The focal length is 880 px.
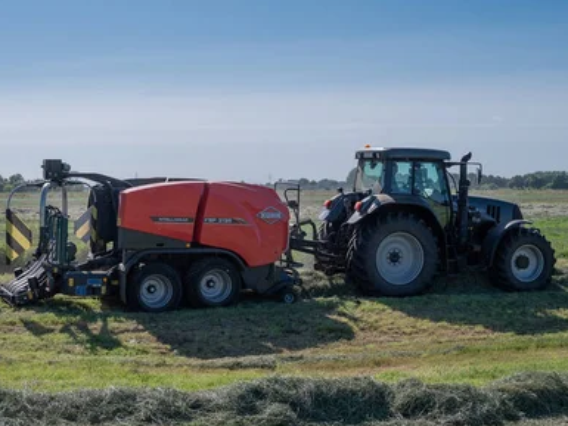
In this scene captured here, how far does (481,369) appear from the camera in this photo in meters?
9.92

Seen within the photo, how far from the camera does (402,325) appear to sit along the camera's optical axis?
13030 millimetres

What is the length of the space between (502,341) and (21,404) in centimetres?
702

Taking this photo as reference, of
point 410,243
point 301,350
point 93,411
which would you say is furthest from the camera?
point 410,243

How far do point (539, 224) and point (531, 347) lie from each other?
994 inches

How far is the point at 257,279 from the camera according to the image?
1409cm

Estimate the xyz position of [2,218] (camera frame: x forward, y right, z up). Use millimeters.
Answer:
(34912, -11262, -237)

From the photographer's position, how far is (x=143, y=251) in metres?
13.3

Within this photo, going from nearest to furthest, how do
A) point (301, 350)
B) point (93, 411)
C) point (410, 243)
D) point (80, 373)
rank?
1. point (93, 411)
2. point (80, 373)
3. point (301, 350)
4. point (410, 243)

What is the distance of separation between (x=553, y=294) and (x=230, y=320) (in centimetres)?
576

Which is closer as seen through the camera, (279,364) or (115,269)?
(279,364)

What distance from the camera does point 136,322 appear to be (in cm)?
1272

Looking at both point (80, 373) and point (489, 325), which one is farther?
point (489, 325)

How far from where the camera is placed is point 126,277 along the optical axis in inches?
524

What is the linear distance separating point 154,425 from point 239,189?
22.8 feet

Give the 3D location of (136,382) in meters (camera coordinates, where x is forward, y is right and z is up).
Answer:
(9.02, -1.52, -1.75)

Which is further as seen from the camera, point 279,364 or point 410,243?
point 410,243

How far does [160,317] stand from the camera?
12.9 meters

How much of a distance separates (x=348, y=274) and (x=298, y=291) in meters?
0.91

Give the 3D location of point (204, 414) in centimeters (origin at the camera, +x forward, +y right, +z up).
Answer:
(747, -68, -172)

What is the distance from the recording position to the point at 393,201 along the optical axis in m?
14.7

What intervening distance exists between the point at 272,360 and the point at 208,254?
3437 millimetres

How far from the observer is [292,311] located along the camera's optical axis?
44.4ft
